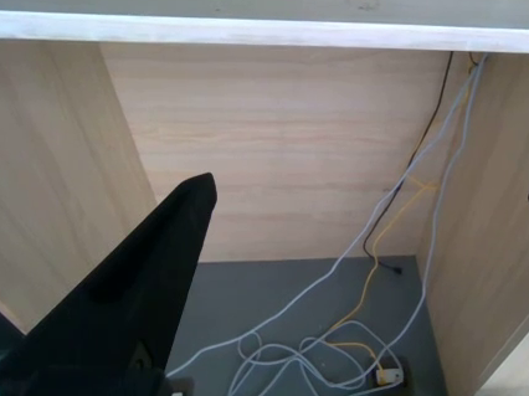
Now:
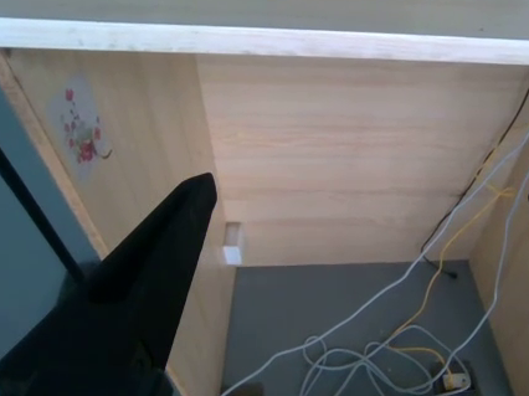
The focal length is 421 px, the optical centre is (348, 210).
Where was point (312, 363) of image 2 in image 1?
[245, 358]
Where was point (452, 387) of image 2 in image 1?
[384, 382]
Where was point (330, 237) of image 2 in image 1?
[270, 232]
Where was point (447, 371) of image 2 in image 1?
[378, 366]
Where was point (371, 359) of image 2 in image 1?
[305, 354]
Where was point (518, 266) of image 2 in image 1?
[449, 260]
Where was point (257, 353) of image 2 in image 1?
[191, 346]
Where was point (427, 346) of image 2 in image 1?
[361, 341]
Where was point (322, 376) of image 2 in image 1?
[253, 371]
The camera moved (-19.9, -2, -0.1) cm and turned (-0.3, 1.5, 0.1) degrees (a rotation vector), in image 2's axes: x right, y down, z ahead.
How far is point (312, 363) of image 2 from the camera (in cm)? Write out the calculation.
Same point in image 1: (245, 358)
Lens distortion: small
With the camera's turn undone = (245, 358) rotated by (0.3, -1.5, -0.1) degrees = (234, 357)
Shift in x = 234 - 312 = -78 px
Pixels from centre = 234 - 348 = -114 px
Depth = (focal length * move right - pixels from centre * move ahead) / shift = (421 * (-19.9) - (-114) * (-0.1)) / (-78) = (-8377.9 - 11.4) / (-78) = -8389.3 / (-78) = 107.6 cm
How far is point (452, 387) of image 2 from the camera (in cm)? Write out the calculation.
Same point in image 1: (384, 382)
Lens distortion: small
With the camera's turn undone = (384, 382) rotated by (0.3, -1.5, -0.1) degrees = (373, 379)
Shift in x = 373 - 452 = -79 px
Pixels from centre = 373 - 348 = 25 px
Depth = (focal length * move right - pixels from centre * move ahead) / shift = (421 * (-19.9) - 25 * (-0.1)) / (-79) = (-8377.9 - (-2.5)) / (-79) = -8375.4 / (-79) = 106.0 cm
